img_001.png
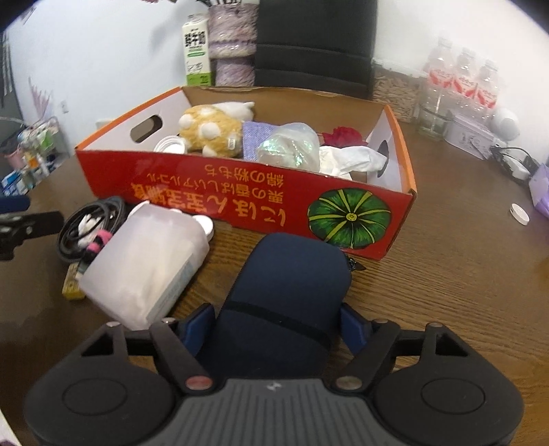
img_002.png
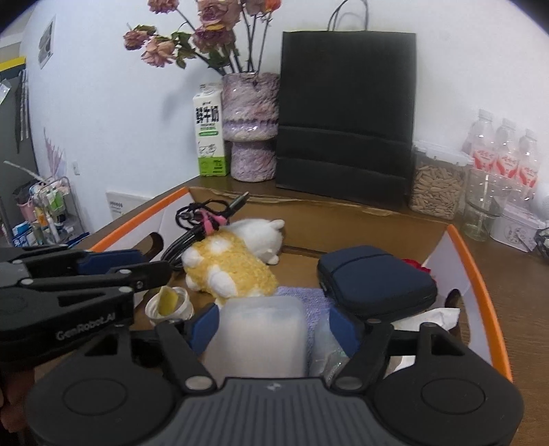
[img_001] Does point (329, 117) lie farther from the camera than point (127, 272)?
yes

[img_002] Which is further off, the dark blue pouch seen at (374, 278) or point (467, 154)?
point (467, 154)

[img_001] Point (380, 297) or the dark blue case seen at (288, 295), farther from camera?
point (380, 297)

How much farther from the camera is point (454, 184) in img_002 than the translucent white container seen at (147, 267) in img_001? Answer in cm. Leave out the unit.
21.4

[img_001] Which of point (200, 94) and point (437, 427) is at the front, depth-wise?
point (437, 427)

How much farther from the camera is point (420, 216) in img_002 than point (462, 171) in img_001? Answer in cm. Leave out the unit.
8.3

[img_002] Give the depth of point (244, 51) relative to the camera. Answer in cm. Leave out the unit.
40.2

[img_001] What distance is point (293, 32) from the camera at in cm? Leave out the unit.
39.2

